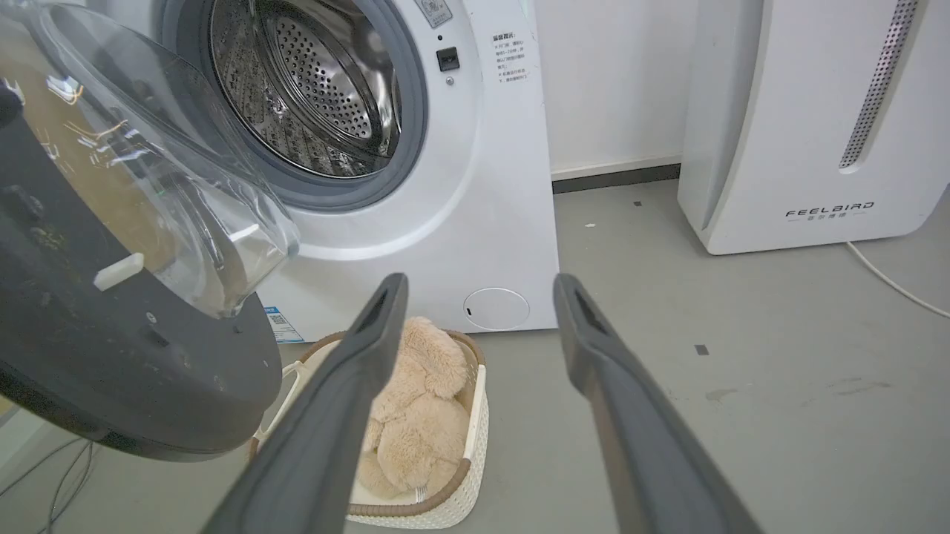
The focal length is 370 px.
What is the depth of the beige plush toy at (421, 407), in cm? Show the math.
True span ≈ 21.4 cm
Endpoints: (403, 492), (439, 329)
Apparent span = sqrt((439 - 403)^2 + (492 - 329)^2) = 167 px
Depth = focal length * true span / apparent span = 370 * 21.4 / 167 = 47.4 cm
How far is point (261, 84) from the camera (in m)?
0.703
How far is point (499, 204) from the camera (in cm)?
49.3
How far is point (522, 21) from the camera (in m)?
0.354
